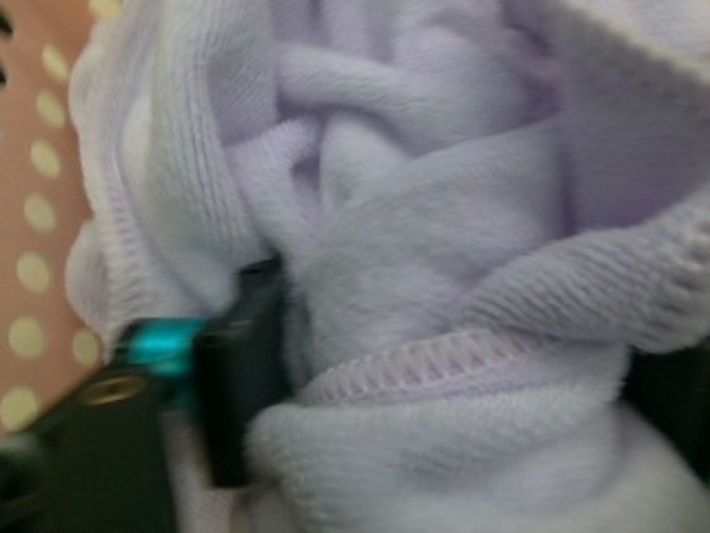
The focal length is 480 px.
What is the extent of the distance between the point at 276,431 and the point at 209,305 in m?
0.029

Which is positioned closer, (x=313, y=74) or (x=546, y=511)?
(x=546, y=511)

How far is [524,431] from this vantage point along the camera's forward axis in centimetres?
6.9

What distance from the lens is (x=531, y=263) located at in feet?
0.240

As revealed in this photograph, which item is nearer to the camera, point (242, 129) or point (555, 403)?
point (555, 403)

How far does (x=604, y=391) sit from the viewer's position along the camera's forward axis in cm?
7.4

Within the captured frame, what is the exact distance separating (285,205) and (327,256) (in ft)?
0.048

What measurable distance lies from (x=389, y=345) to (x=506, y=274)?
0.022 metres

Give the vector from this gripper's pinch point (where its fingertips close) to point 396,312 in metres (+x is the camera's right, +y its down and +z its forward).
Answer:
(-0.012, 0.000, -0.034)

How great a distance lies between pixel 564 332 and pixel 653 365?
0.061 ft

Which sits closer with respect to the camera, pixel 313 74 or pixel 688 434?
pixel 688 434

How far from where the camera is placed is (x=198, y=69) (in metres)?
0.086

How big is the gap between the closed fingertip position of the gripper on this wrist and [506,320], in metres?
0.039

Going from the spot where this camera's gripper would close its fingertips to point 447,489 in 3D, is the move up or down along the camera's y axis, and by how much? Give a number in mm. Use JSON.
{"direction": "down", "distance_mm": 26}

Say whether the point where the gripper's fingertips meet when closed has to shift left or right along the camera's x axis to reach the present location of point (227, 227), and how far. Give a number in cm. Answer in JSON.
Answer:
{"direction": "left", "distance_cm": 4.2}

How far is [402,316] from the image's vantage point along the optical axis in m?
0.078

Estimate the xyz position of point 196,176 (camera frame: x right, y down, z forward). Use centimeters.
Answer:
(-2.8, -1.6, 8.7)

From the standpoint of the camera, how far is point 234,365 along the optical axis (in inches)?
2.93

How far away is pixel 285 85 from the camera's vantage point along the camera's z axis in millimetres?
94

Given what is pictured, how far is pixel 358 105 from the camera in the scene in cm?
9.0

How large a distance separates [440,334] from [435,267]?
0.036ft

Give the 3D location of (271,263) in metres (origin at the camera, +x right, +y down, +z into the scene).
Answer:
(-0.015, -0.001, 0.093)

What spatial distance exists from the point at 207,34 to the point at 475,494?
3.41 inches

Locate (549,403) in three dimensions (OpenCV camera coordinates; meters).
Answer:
(0.029, 0.021, 0.071)

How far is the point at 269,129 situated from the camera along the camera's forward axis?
0.312ft
